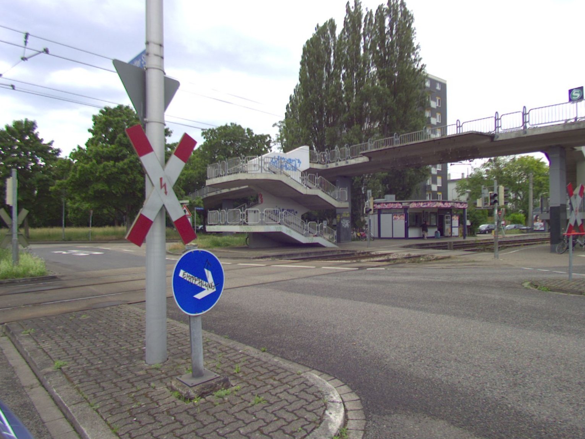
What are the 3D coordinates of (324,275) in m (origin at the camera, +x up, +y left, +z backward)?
(-1.44, -0.86, -10.17)

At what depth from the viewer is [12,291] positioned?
308 inches

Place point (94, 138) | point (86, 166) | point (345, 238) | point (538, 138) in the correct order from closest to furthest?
point (538, 138) → point (345, 238) → point (86, 166) → point (94, 138)

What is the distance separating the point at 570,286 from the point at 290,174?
1952 centimetres

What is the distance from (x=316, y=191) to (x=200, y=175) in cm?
4043

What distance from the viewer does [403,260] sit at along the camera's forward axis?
14.5 meters

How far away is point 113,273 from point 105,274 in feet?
0.87

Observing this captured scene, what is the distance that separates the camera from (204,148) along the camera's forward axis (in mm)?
52165

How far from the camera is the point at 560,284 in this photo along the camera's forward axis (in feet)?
25.6

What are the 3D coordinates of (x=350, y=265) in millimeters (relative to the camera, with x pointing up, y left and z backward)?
(-1496, -1954, -12685)

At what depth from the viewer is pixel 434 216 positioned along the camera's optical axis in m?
34.4

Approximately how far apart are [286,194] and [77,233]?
28.1m

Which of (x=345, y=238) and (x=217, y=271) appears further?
(x=345, y=238)

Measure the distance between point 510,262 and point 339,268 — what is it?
6.33m

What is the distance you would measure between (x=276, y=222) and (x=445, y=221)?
20.6 meters

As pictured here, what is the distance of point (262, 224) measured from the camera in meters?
21.0

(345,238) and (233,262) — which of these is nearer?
(233,262)

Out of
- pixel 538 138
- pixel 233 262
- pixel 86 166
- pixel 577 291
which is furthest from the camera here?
pixel 86 166

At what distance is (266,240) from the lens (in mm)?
24507

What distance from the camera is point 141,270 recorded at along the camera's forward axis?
38.1 feet

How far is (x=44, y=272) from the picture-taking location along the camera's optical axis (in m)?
11.0

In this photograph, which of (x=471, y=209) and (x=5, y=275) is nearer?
(x=5, y=275)

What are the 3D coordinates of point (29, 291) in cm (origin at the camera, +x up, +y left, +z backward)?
(-144, 545, -799)
